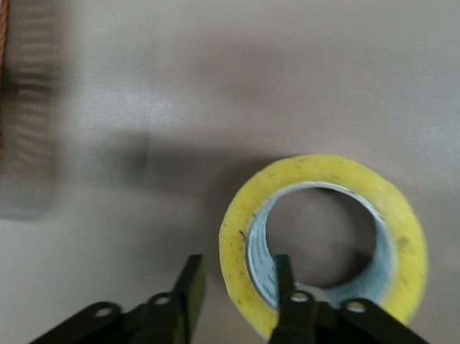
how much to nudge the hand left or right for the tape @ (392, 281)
3.2 in right

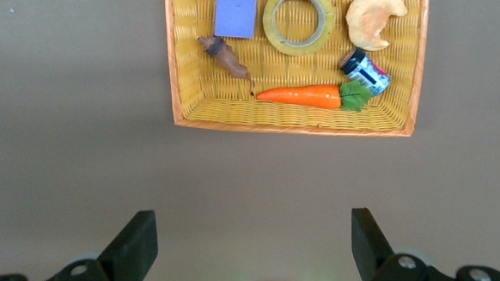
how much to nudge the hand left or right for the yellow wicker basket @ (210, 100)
4.0 in left

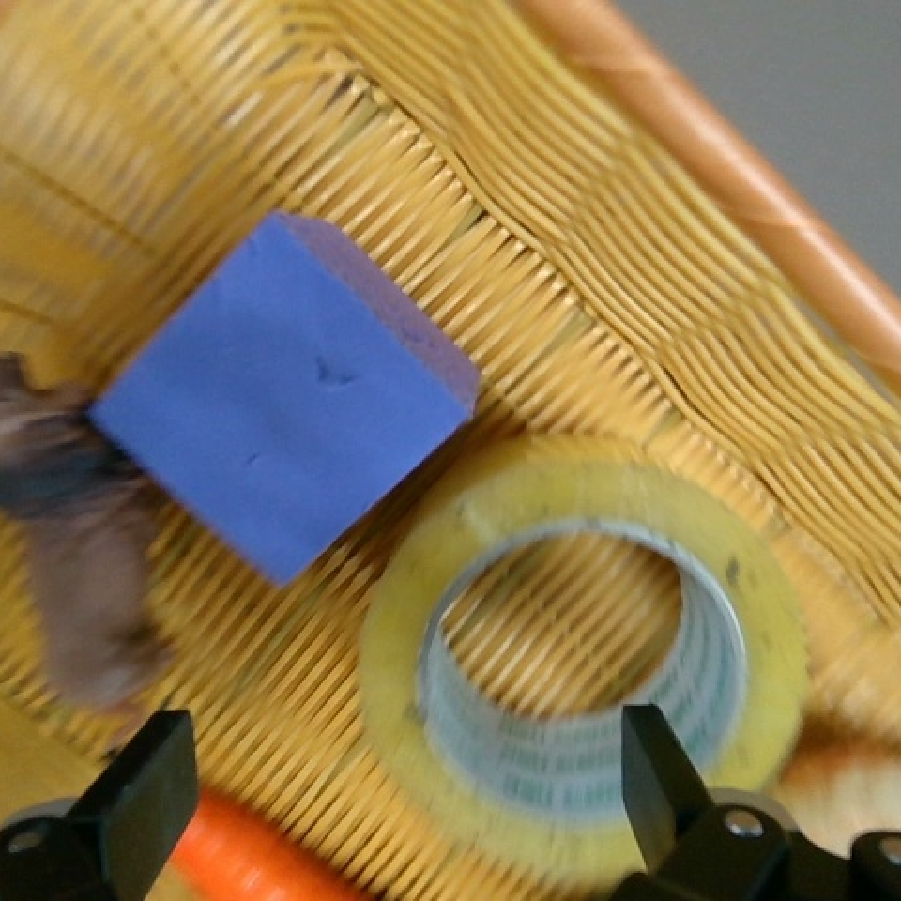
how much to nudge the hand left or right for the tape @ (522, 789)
1.1 in right

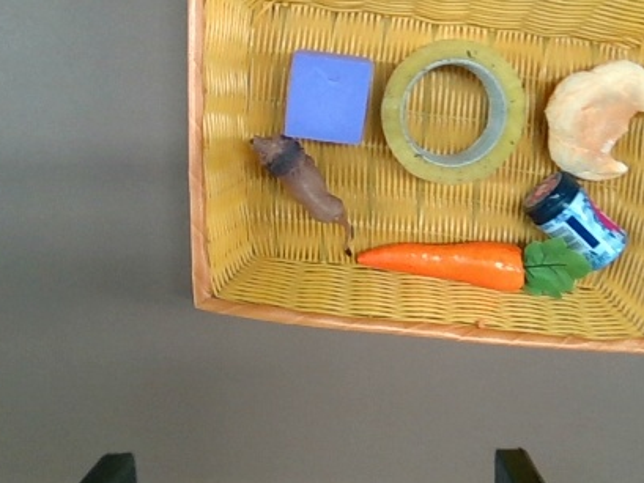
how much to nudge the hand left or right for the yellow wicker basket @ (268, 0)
2.3 in left

